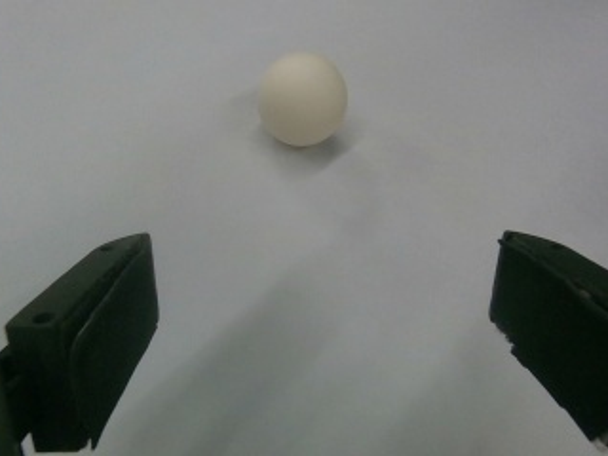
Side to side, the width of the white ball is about 4 centimetres.
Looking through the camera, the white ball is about 16 centimetres away.
